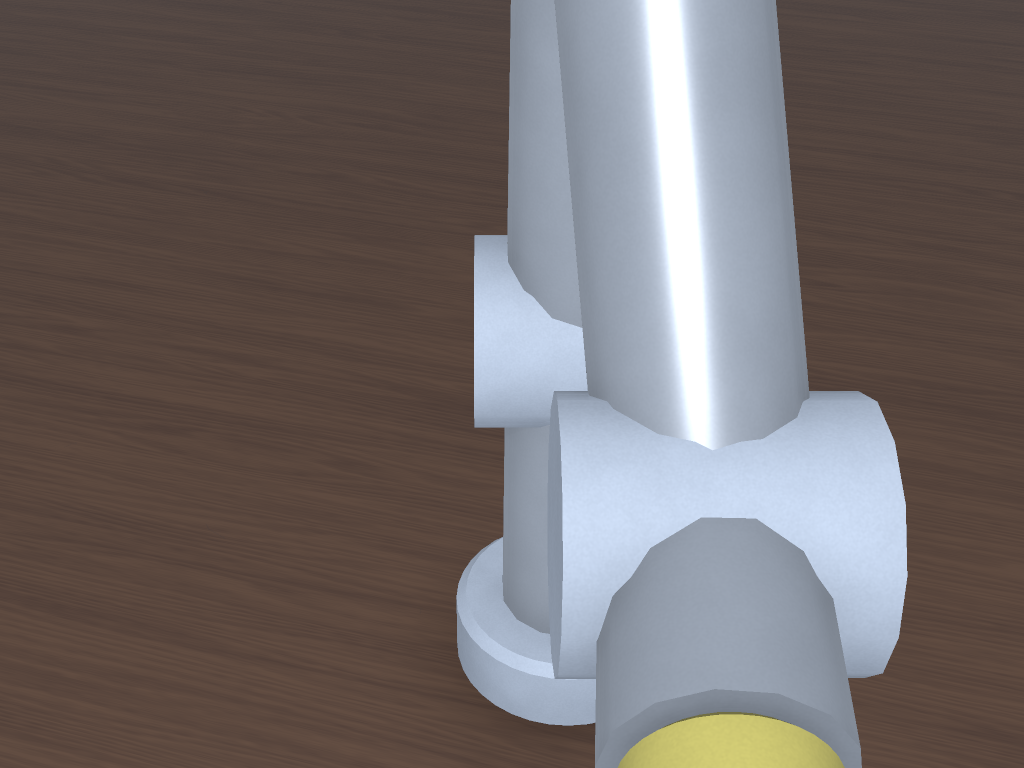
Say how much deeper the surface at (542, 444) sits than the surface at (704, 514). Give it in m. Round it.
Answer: 0.18 m more distance.
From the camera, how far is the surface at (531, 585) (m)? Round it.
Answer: Approximately 0.51 m.
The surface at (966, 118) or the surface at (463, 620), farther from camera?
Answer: The surface at (966, 118) is further away.
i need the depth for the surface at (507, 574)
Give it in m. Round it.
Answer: Its depth is about 0.52 m.
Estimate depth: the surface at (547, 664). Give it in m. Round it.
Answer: 0.51 m, roughly.
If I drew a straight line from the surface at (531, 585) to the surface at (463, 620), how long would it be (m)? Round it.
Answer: I get 0.04 m.
